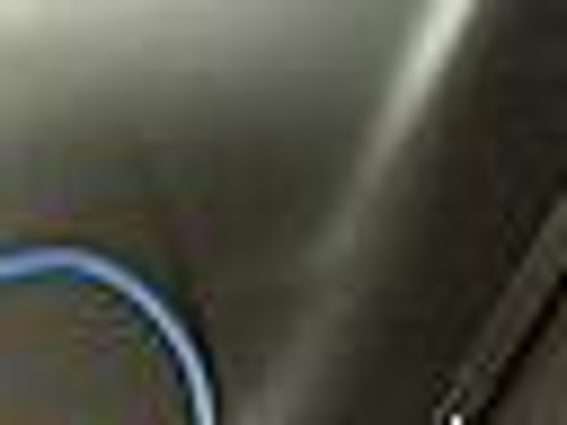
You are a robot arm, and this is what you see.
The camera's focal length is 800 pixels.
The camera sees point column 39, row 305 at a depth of 0.187 metres.
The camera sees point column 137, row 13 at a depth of 0.178 metres.
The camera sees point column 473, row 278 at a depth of 0.183 metres.
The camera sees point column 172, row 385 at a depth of 0.200 metres.
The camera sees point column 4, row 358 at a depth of 0.188 metres.
